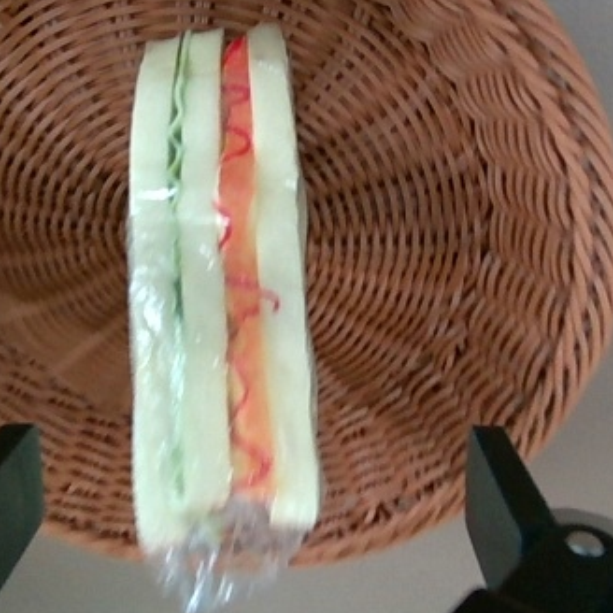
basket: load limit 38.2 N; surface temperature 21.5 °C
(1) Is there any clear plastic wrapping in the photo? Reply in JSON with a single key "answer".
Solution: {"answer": "yes"}
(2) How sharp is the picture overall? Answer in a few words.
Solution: Slightly soft and grainy
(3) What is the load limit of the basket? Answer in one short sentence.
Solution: The basket's load limit is 38.2 N.
(4) how much do we shift the wrist sideways to center the fingers on the sandwich at (223,305)
Measure in inches.
Solution: left by 0.5in
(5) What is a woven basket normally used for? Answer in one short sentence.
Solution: It is normally used for holding or carrying things.
(6) What's the straight-line gap from fingertip to the basket at (458,137)? Measure in inches.
Solution: 5.5in
(7) How far does the TCP still need to travel forward to reach the level of the sandwich at (223,305)? Measure in inches.
Solution: 1.7in
